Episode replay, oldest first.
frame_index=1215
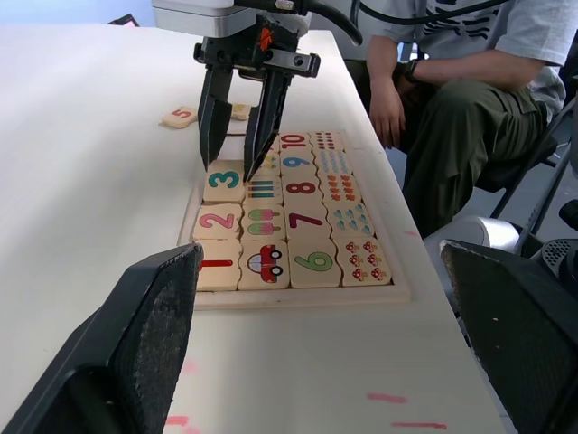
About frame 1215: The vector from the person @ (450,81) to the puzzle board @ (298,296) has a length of 809mm.
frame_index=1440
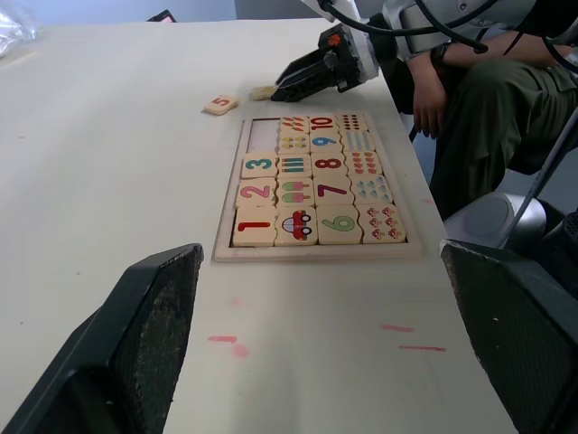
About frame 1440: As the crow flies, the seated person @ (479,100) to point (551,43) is 511mm.
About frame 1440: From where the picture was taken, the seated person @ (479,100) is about 806mm away.
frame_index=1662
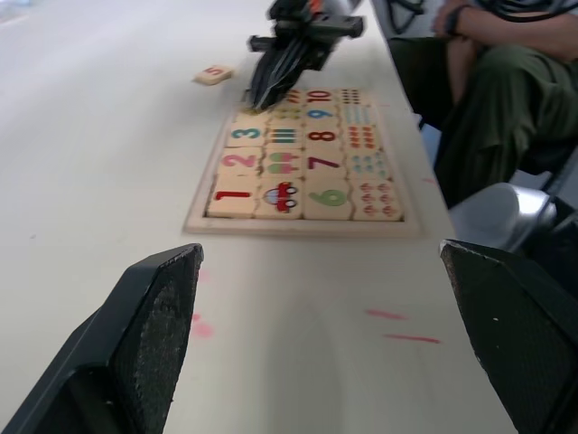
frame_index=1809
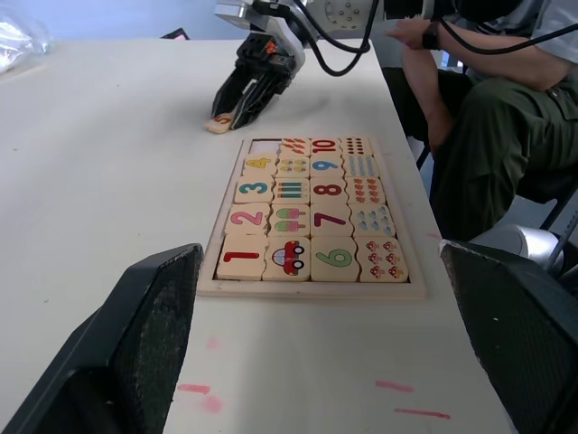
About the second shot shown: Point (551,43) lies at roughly 338mm from the camera.
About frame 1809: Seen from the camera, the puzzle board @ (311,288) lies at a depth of 208mm.
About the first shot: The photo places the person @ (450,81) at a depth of 819mm.
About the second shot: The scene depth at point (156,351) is 69mm.
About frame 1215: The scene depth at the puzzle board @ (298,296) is 194mm.
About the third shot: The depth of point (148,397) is 65mm.
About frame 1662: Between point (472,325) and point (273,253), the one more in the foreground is point (472,325).
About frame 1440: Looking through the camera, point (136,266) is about 74mm away.
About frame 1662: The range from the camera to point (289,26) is 295mm.
